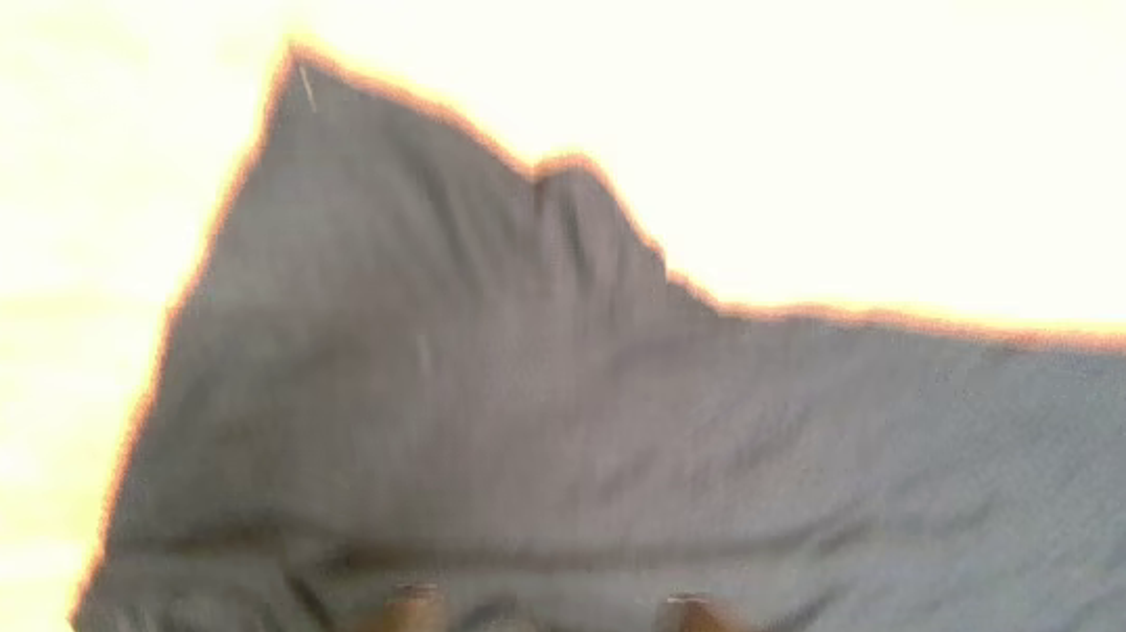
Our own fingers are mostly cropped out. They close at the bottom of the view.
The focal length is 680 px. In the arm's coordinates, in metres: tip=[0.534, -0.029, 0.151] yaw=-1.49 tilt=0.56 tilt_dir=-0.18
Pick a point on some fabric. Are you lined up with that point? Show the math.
Fabric: at (463, 411)
Going straight down, the gripper lands at: (483, 503)
Error right in the image ≈ -0.008 m
Error up in the image ≈ 0.034 m
Image right, in the arm's axes = (cos(yaw), sin(yaw)) = (cos(-1.49), sin(-1.49)) = (0.081, -0.997)
Image up, in the arm's axes = (-sin(yaw), cos(yaw)) = (0.997, 0.081)
Move = error right × image right + error up × image up = -0.008 × (0.081, -0.997) + 0.034 × (0.997, 0.081) = (0.033, 0.011) m
Goal = tip + move = (0.534, -0.029) + (0.033, 0.011) = (0.567, -0.018) m
Distance to move = √(0.033² + 0.011²) = 0.035 m
Lined up (within 0.02 m)? 0.035 ≥ 0.02, so no
